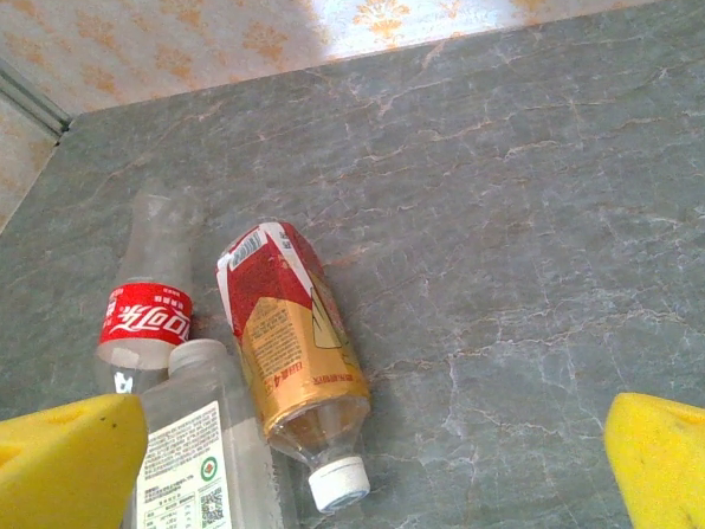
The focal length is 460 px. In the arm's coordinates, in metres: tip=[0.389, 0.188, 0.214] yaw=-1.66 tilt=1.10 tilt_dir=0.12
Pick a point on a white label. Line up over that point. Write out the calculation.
White label: pixel (181, 488)
Spot straight below the gripper: (512, 502)
Error right in the image ≈ -0.174 m
Error up in the image ≈ 0.007 m
Image right, in the arm's axes = (cos(yaw), sin(yaw)) = (cos(-1.66), sin(-1.66)) = (-0.089, -0.996)
Image up, in the arm's axes = (-sin(yaw), cos(yaw)) = (0.996, -0.089)
Move = error right * image right + error up * image up = -0.174 * (-0.089, -0.996) + 0.007 * (0.996, -0.089) = (0.022, 0.173) m
Goal = tip + move = (0.389, 0.188) + (0.022, 0.173) = (0.411, 0.361) m
Length of the move = sqrt(0.022^2 + 0.173^2) = 0.174 m
Lined up to begin with (within 0.02 m)? 0.174 >= 0.02, so no
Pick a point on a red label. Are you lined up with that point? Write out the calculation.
Red label: pixel (147, 310)
Spot straight below the gripper: (512, 502)
Error right in the image ≈ -0.234 m
Error up in the image ≈ 0.126 m
Image right, in the arm's axes = (cos(yaw), sin(yaw)) = (cos(-1.66), sin(-1.66)) = (-0.089, -0.996)
Image up, in the arm's axes = (-sin(yaw), cos(yaw)) = (0.996, -0.089)
Move = error right * image right + error up * image up = -0.234 * (-0.089, -0.996) + 0.126 * (0.996, -0.089) = (0.146, 0.222) m
Goal = tip + move = (0.389, 0.188) + (0.146, 0.222) = (0.535, 0.410) m
Length of the move = sqrt(0.146^2 + 0.222^2) = 0.266 m
Lined up (within 0.02 m)? 0.266 >= 0.02, so no
